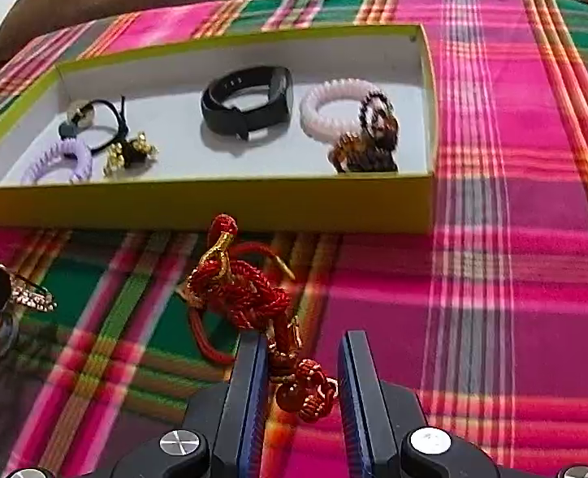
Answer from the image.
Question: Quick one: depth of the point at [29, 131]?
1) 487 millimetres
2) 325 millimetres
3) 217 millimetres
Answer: 2)

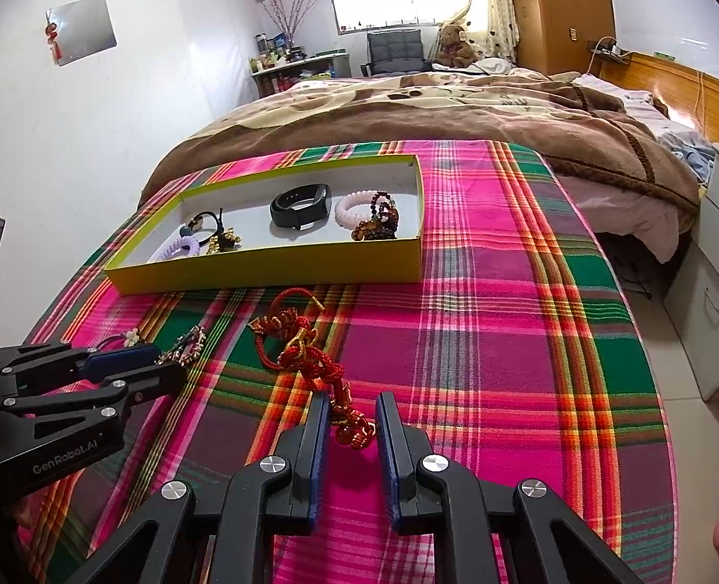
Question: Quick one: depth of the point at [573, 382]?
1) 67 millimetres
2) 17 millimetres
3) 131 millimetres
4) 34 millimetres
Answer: 3)

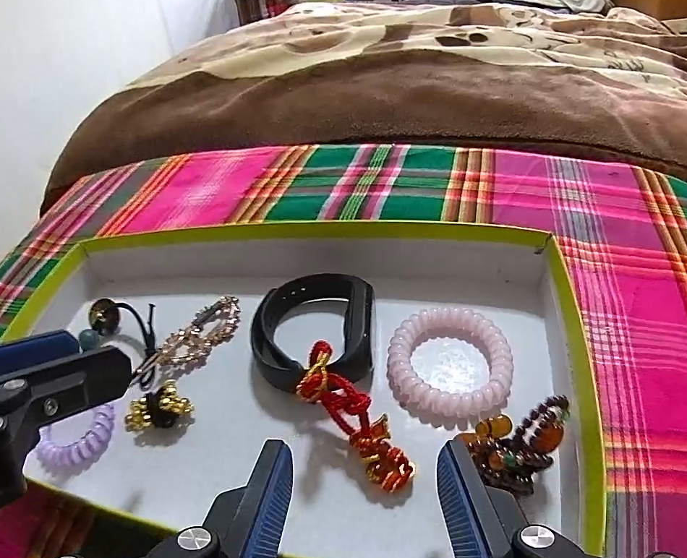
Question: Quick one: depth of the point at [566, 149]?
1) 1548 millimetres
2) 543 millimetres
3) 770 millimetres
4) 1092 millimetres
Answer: 2)

